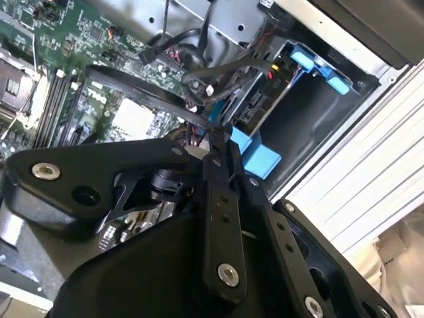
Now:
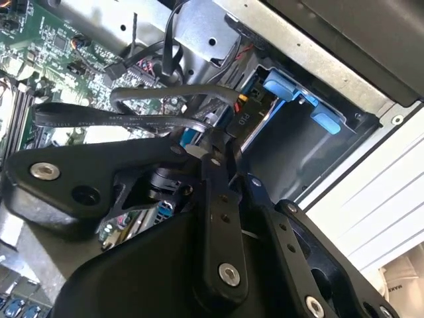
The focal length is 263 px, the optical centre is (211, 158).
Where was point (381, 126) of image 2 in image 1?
[380, 85]
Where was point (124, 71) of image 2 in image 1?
[154, 58]
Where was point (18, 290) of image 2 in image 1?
hidden
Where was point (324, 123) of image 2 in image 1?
[336, 85]
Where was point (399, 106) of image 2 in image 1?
[393, 69]
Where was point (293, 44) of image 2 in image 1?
[317, 21]
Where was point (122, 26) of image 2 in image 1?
[151, 18]
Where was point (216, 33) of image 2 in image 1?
[245, 20]
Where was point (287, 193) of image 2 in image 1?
[304, 150]
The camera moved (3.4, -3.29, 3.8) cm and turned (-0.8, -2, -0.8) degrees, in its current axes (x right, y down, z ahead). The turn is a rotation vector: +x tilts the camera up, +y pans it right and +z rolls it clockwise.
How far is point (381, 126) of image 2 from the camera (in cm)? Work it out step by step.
Same point in image 1: (380, 85)
Lens distortion: small
Without the rotation = (380, 85) rotated by (0.8, 2, 0.8) degrees = (395, 82)
Shift in y = 82 - 126 = -44 px
Pixels from centre = 82 - 158 = -76 px
Depth = (focal length × move down - pixels from centre × move ahead) / shift = (263 × (-3.29) - (-76) × 3.8) / (-44) = (-865.27 - (-288.8)) / (-44) = -576.47 / (-44) = 13.1 cm
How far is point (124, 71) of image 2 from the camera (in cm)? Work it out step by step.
Same point in image 1: (154, 58)
Lens distortion: small
Without the rotation = (154, 58) rotated by (0.8, 2, 0.8) degrees = (165, 54)
Shift in x = 165 - 124 = 41 px
Pixels from centre = 165 - 211 = -46 px
Depth = (focal length × move right - pixels from centre × move ahead) / shift = (263 × 3.4 - (-46) × 3.8) / 41 = (894.2 - (-174.8)) / 41 = 1069 / 41 = 26.1 cm
